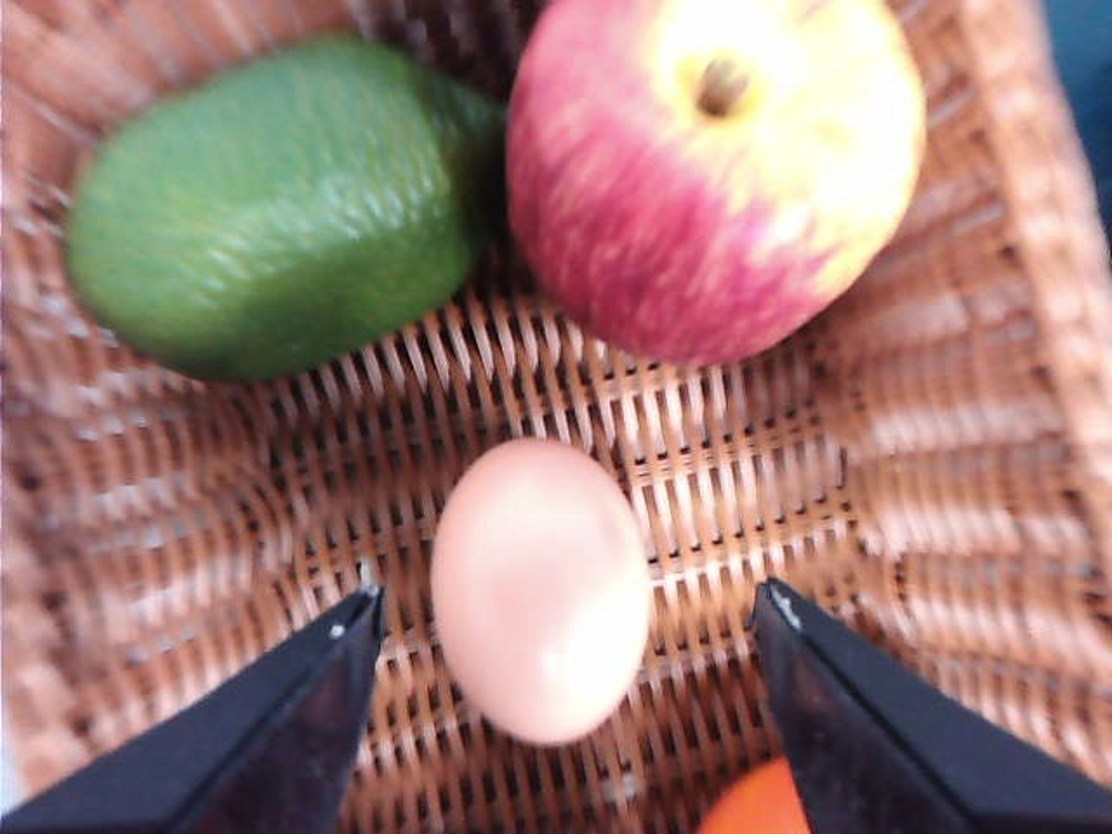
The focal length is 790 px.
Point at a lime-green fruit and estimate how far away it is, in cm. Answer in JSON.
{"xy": [287, 209], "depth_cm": 13.3}
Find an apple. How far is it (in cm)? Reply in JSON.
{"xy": [713, 155], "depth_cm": 11.6}
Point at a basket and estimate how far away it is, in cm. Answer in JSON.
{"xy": [906, 461], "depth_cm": 17.0}
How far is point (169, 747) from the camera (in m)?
0.080
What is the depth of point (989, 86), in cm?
13.6
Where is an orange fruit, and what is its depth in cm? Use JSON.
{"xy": [761, 803], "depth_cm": 15.5}
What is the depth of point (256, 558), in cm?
17.4
